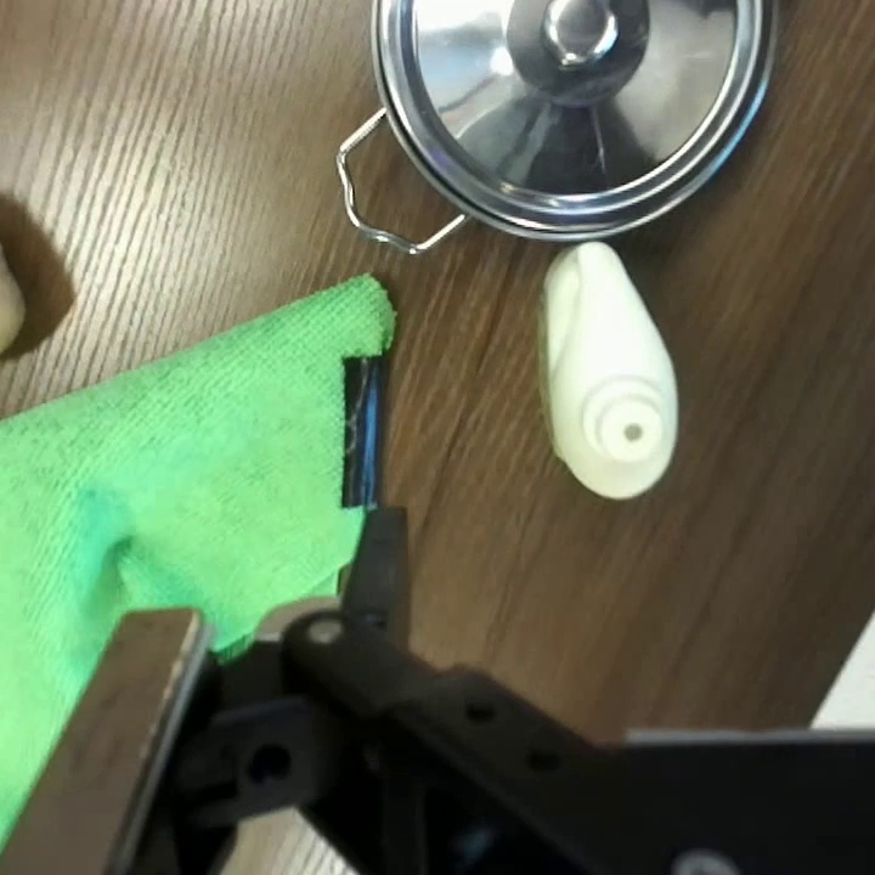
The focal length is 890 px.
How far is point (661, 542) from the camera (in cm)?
29.9
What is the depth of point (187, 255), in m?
0.272
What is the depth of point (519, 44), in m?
0.222
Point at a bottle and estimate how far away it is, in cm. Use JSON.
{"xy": [613, 366], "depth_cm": 22.1}
